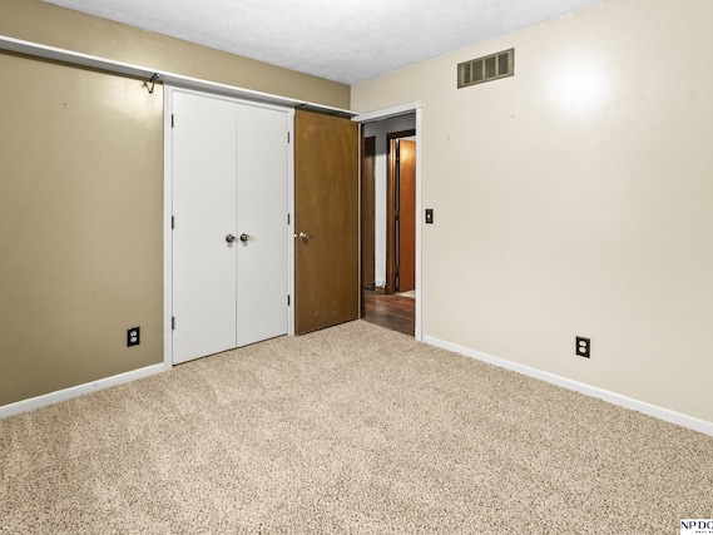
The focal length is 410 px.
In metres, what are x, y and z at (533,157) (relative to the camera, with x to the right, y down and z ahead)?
(1.22, -0.76, 2.88)

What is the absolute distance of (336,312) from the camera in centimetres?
414

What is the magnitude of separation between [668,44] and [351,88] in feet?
8.78

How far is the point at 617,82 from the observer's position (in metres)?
2.48

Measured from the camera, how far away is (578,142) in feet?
8.73

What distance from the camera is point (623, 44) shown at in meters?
2.44

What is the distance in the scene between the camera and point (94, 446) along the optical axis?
197cm

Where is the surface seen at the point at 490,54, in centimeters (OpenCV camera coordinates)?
(99, -158, 305)

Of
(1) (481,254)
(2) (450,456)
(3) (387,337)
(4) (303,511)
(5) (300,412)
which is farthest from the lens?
(3) (387,337)

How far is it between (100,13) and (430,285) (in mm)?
3080

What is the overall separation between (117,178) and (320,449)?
2158 mm

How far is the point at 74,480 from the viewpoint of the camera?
1714mm

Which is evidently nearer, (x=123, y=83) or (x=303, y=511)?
(x=303, y=511)

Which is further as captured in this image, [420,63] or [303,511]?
[420,63]

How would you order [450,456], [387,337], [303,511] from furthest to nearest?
[387,337]
[450,456]
[303,511]

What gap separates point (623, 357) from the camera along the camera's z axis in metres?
2.55

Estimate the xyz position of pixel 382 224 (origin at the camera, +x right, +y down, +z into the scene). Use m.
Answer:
(0.37, -0.60, 5.76)

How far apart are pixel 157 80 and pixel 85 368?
2.00 meters

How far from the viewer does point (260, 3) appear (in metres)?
2.44

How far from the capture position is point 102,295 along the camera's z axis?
2.63 m

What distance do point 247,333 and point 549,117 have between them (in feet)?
9.27

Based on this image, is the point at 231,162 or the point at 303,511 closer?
the point at 303,511

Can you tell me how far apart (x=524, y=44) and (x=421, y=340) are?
95.7 inches
